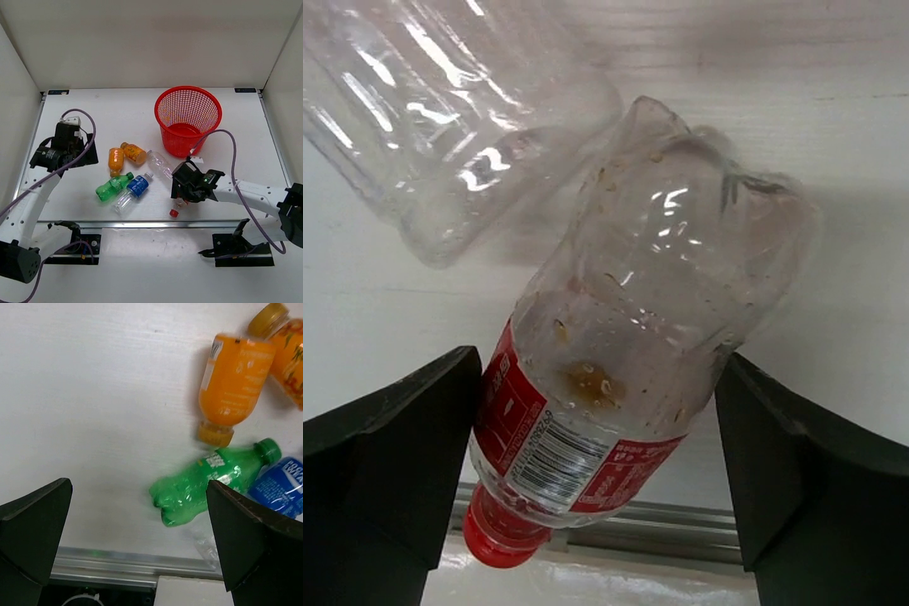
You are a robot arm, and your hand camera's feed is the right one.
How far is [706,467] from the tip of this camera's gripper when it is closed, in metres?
0.073

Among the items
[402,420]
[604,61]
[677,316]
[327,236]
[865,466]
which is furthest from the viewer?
[327,236]

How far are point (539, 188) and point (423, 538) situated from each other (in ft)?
0.337

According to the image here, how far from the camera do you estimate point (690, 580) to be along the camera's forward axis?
0.693ft

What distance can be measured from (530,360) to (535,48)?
3.46 inches

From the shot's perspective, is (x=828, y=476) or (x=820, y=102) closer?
(x=828, y=476)

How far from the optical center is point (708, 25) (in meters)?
0.130

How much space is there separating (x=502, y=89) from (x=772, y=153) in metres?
0.081

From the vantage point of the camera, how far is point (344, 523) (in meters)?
0.077

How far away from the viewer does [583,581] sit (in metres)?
0.224

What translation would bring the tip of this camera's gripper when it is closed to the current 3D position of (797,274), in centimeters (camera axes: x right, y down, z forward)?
(6.1, -2.8, 0.2)

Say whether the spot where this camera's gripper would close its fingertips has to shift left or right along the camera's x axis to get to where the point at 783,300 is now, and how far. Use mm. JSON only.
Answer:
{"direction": "right", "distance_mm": 59}

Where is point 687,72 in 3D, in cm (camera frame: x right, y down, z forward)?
(2.2, -6.3, 13.6)

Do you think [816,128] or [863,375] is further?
[863,375]

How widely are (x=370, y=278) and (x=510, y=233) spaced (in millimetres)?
60

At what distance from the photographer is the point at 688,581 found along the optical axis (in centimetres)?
21.1

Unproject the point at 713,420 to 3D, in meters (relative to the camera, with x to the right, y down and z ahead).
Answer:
(0.039, 0.043, 0.180)

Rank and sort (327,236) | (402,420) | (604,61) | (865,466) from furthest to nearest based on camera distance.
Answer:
1. (327,236)
2. (604,61)
3. (402,420)
4. (865,466)

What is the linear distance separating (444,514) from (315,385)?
0.127 metres

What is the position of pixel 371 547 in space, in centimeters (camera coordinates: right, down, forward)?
(-4.1, 4.2, 8.5)

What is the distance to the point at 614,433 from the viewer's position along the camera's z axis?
12.2 cm

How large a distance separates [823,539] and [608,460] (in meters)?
0.063

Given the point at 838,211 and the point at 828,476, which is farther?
the point at 838,211

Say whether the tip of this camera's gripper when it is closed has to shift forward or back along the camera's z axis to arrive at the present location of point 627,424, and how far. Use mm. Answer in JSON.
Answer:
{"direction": "back", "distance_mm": 27}

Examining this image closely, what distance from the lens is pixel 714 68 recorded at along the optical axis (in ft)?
0.439

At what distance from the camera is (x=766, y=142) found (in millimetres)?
139

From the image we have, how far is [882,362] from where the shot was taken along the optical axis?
158mm
